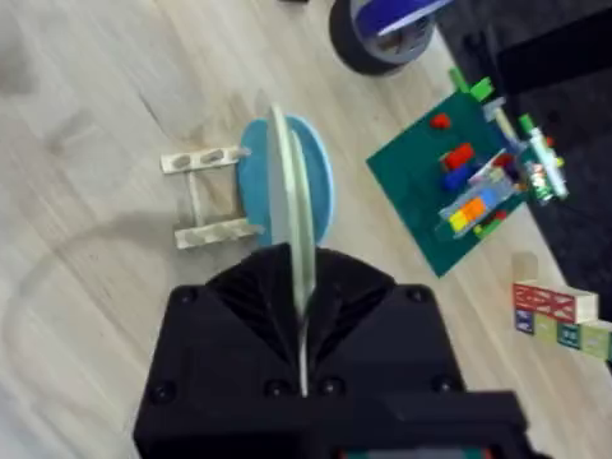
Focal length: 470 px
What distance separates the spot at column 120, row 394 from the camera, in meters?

0.416 meters.

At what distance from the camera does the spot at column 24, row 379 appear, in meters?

0.387 meters.

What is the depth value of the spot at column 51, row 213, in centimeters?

38.7 centimeters.

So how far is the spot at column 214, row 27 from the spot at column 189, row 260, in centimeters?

21.8 centimeters.

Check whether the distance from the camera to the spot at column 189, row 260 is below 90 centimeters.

Yes.

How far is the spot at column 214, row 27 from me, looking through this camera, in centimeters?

42.8 centimeters.

